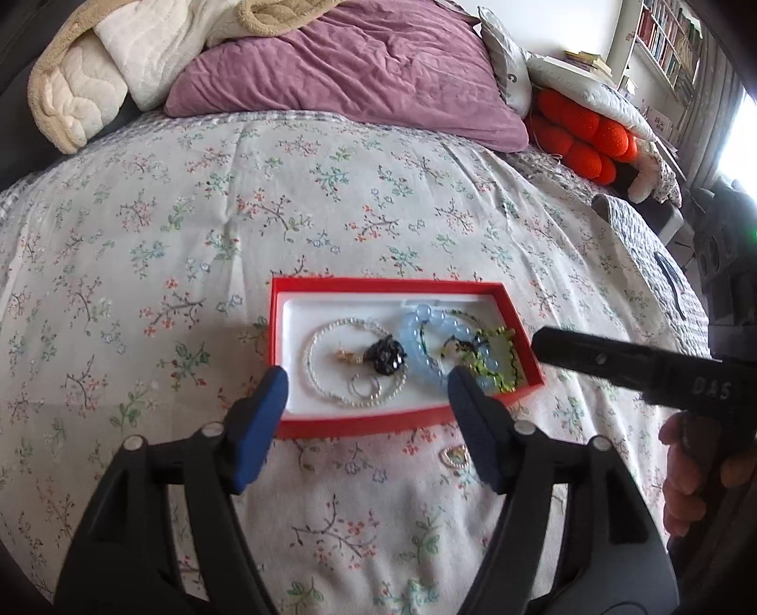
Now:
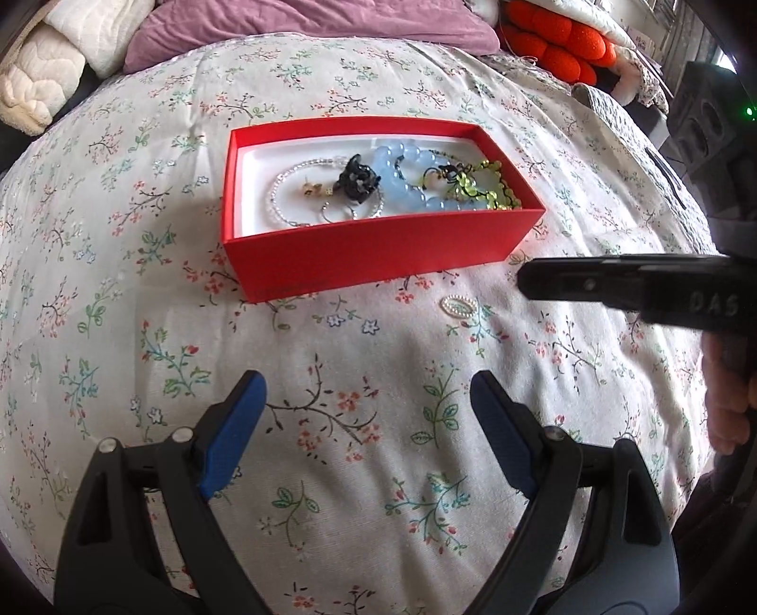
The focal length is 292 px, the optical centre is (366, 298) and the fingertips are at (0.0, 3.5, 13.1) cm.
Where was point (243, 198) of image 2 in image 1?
[282, 355]
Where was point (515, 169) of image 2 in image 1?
[526, 334]
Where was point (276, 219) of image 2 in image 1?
[311, 385]
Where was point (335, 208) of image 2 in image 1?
[363, 380]
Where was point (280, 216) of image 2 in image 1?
[315, 382]
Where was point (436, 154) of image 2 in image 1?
[458, 316]
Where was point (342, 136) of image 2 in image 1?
[375, 295]
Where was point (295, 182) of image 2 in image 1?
[330, 345]
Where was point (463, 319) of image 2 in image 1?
[455, 469]
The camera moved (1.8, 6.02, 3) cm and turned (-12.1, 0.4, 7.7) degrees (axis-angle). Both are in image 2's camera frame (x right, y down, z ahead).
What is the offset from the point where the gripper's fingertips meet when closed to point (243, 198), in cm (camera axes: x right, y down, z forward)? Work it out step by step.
In image 1: (282, 355)
Lens distortion: too large to triangulate
Depth by eye ≈ 13.9 cm
Right of the camera ≈ -6.5 cm
Down from the camera ≈ -5.3 cm
Offset = (right, down, depth) − fingertips = (-6.5, -5.3, 13.9) − (0.0, 3.5, 13.1) = (-6.5, -8.8, 0.8) cm
Between the fingers? no
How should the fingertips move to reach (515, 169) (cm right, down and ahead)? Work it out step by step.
In image 1: (526, 334)
Lens distortion: too large to triangulate
Depth by eye ≈ 16.2 cm
Right of the camera ≈ 10.0 cm
Down from the camera ≈ -8.6 cm
Offset = (right, down, depth) − fingertips = (10.0, -8.6, 16.2) − (0.0, 3.5, 13.1) = (10.0, -12.1, 3.1) cm
Between the fingers? no
